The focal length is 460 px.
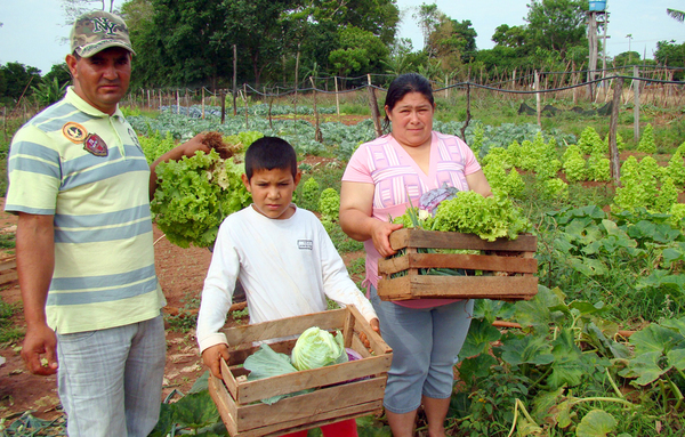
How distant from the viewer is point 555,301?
3.22 meters

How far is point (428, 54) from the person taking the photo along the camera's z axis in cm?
4912

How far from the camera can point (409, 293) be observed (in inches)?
77.8

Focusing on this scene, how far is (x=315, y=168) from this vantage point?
38.4 feet

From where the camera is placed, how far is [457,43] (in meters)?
49.6

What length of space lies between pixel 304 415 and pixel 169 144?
10795 millimetres

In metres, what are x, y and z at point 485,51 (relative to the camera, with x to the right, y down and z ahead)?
(15.77, -18.35, 51.12)

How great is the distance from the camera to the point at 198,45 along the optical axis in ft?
135

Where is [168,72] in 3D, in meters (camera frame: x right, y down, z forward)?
(-16.36, -13.74, 43.66)

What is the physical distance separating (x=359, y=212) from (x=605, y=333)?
2.22 m

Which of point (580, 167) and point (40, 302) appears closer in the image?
point (40, 302)

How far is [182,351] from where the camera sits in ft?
13.4

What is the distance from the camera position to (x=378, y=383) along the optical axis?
69.6 inches

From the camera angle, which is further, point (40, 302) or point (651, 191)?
point (651, 191)

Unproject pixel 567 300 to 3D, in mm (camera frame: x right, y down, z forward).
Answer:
(2012, 733, 4145)

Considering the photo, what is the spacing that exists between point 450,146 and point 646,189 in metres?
5.27

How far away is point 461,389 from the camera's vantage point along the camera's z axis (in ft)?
10.2

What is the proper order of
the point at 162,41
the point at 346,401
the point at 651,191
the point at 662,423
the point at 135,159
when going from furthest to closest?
the point at 162,41
the point at 651,191
the point at 662,423
the point at 135,159
the point at 346,401

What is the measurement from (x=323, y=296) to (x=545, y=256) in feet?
8.90

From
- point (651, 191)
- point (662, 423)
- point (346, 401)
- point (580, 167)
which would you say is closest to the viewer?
point (346, 401)

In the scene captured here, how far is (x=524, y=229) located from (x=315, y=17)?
47473mm

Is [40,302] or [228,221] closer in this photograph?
[40,302]

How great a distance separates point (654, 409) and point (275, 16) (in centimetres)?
4357
